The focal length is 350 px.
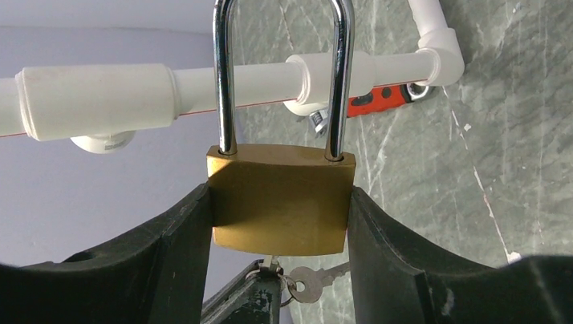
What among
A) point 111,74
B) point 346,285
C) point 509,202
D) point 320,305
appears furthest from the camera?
point 320,305

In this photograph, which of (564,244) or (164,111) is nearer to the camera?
(164,111)

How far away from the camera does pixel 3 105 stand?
14.4cm

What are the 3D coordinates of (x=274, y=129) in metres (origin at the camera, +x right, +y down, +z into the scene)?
(-0.023, -0.062, 0.662)

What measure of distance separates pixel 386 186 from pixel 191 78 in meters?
0.311

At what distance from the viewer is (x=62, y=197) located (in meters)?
0.628

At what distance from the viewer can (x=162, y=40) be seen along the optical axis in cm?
80.1

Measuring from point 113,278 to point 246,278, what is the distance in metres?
0.117

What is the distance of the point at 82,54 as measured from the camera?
712 mm

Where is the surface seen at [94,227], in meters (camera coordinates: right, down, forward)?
(-0.346, 0.117, 0.637)

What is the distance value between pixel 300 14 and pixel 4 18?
56.1cm

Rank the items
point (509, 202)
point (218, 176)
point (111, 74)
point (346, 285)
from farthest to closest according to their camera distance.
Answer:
point (346, 285), point (509, 202), point (111, 74), point (218, 176)

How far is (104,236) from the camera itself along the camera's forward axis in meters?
0.641

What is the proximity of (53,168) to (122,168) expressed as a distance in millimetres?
113

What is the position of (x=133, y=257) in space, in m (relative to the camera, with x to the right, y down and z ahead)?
(-0.032, 0.020, 0.073)

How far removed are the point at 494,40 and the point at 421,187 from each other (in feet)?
0.544

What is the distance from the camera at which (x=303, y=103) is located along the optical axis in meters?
0.232

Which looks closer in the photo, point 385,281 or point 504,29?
point 385,281

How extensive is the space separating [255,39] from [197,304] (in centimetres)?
62.6

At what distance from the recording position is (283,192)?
13.5cm

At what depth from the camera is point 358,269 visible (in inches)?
4.46

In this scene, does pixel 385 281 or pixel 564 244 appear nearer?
pixel 385 281

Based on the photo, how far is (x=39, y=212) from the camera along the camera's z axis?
60.8 centimetres
